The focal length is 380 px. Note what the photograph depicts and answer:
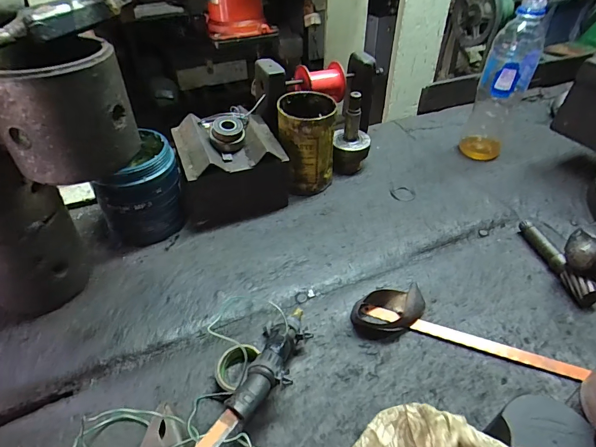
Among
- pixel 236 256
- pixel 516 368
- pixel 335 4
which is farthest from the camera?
pixel 335 4

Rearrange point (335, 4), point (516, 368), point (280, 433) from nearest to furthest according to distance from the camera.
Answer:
point (280, 433) < point (516, 368) < point (335, 4)

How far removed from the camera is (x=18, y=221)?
1.026ft

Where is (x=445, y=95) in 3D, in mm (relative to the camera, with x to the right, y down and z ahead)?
(274, -239, 703)

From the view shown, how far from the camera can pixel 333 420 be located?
29.9 centimetres

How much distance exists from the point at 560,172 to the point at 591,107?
10.3 centimetres

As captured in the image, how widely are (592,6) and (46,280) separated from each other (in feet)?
4.967

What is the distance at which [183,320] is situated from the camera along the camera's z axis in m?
0.365

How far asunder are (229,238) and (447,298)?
249 millimetres

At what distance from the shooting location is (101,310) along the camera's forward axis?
1.217 feet

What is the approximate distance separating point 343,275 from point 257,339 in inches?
4.64

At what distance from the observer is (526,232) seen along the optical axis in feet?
1.474

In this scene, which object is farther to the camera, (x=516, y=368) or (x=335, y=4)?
(x=335, y=4)

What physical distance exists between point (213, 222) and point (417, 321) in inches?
10.01

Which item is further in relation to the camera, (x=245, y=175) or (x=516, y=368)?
(x=245, y=175)

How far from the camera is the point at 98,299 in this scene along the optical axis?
381 mm

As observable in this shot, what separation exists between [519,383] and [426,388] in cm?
7.9

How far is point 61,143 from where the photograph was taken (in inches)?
9.99

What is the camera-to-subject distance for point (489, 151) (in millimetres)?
595

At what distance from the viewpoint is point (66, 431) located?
11.52 inches

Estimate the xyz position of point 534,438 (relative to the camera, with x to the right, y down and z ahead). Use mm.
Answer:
(153, 139, 245)

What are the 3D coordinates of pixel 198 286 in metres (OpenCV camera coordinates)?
(-0.103, 0.065, 0.392)

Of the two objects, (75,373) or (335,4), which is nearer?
(75,373)
